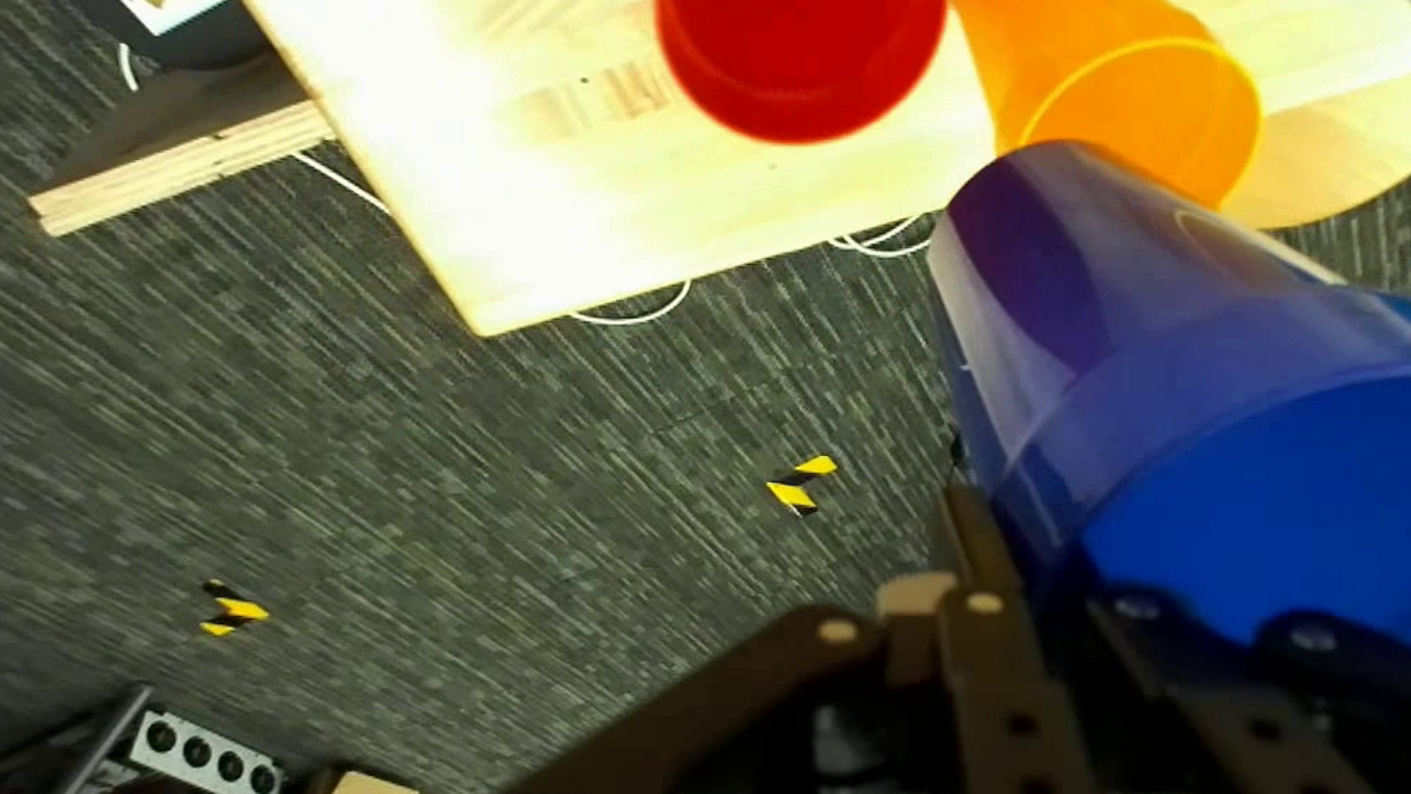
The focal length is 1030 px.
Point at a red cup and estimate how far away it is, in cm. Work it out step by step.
Position in the image: (795, 21)
Opposite edges: (661, 42), (937, 42)
Span in the image = 937 - 661 = 276 px
Real span ≈ 8.7 cm
Distance from the camera = focal length * real span / span in the image = 1030 * 8.7 / 276 = 32.5 cm
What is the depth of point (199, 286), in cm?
170.0
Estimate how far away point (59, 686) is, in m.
2.48
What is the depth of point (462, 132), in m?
0.48
